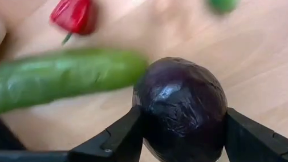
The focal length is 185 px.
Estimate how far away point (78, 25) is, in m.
0.145
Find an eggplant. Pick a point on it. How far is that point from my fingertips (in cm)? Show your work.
Where the fingertips would meet: pixel (177, 115), depth: about 11.0 cm
Eggplant: pixel (180, 113), depth: about 8.6 cm
Ahead = object depth - fingertip depth = 8.6 - 11.0 = -2.4 cm
Right of the fingertips: about -0.1 cm
Down from the fingertips: about -0.5 cm
Total distance = sqrt(ahead^2 + right^2 + down^2) = sqrt((-2.4)^2 + (-0.1)^2 + (-0.5)^2) = 2.5 cm
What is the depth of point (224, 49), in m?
0.158
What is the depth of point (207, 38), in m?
0.157
